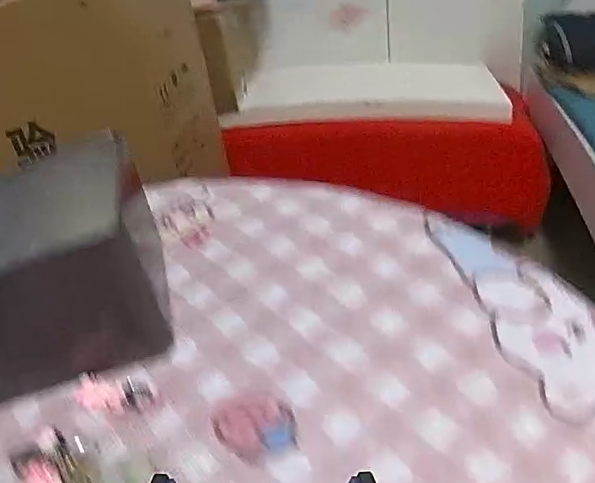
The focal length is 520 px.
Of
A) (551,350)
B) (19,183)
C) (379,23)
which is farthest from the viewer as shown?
(379,23)

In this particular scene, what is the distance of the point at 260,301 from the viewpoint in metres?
0.234

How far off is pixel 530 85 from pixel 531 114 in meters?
0.084

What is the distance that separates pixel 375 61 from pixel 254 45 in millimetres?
334

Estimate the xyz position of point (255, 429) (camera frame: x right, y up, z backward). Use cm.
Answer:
(-1.5, -6.8, -18.1)

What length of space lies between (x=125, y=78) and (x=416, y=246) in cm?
65.0

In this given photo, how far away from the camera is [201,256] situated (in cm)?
26.6

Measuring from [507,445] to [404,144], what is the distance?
1067mm

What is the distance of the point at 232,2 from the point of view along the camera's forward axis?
1.163 metres

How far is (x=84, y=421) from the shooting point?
0.627 feet

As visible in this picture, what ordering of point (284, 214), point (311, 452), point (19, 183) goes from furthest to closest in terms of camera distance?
point (284, 214), point (19, 183), point (311, 452)

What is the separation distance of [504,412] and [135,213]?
0.547ft

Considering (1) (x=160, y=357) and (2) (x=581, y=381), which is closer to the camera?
(2) (x=581, y=381)

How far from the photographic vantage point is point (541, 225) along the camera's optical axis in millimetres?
1370

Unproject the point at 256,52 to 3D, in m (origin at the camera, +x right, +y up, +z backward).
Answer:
(-0.107, 0.546, -1.421)

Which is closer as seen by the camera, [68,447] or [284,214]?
[68,447]

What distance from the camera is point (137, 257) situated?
190mm

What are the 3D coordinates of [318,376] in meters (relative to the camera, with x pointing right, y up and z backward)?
(0.008, -0.052, -0.197)

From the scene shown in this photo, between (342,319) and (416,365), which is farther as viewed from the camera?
(342,319)

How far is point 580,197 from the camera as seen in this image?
99.6 centimetres

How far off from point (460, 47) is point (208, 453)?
1431mm

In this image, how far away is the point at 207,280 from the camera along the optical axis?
251 mm

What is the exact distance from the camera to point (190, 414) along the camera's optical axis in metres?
0.190
